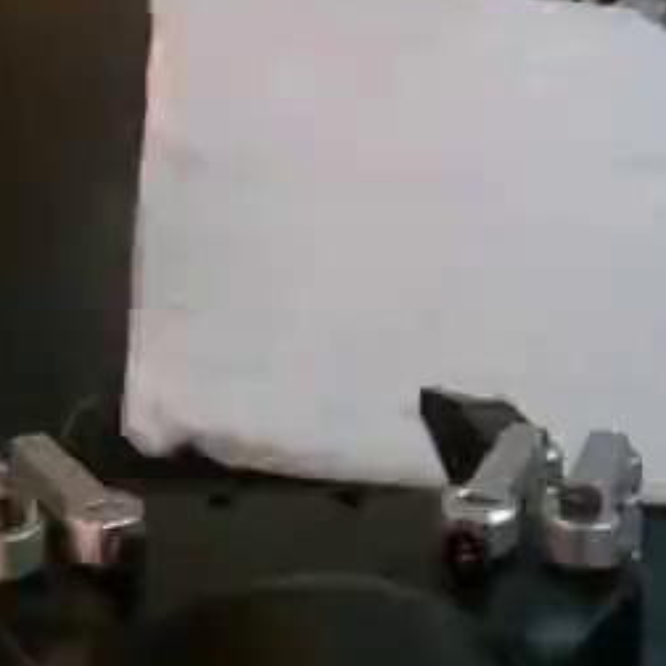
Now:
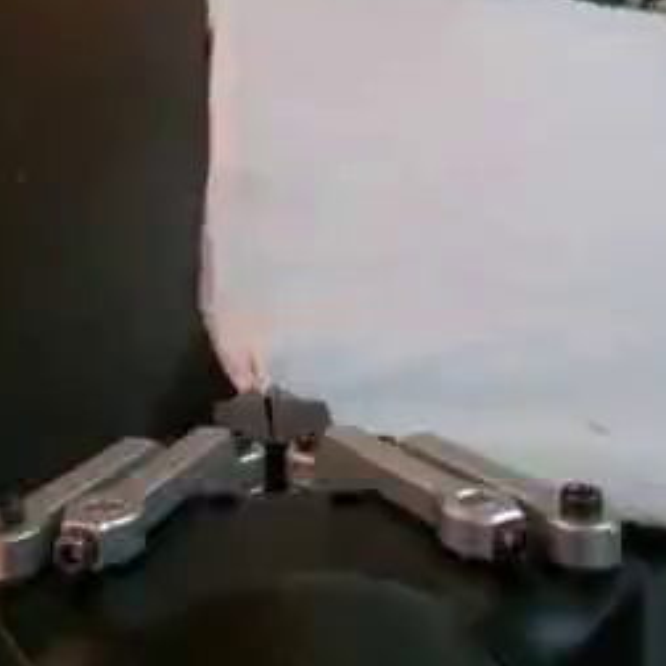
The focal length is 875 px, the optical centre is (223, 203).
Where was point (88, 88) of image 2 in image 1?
[35, 105]
